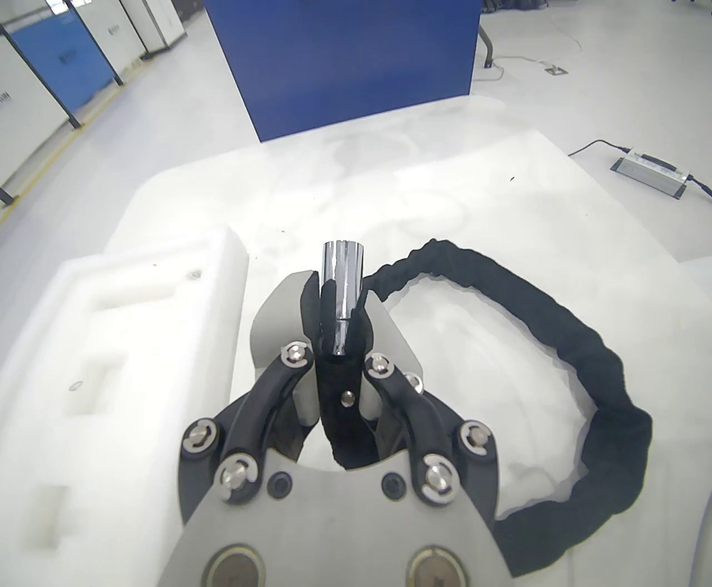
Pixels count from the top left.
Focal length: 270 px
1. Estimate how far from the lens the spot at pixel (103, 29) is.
3333 mm
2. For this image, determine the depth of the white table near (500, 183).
284 mm
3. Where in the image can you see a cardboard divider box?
No cardboard divider box in this image
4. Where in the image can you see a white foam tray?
(166, 266)
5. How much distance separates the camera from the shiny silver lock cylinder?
112 mm
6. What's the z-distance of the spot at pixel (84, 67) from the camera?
3027 mm
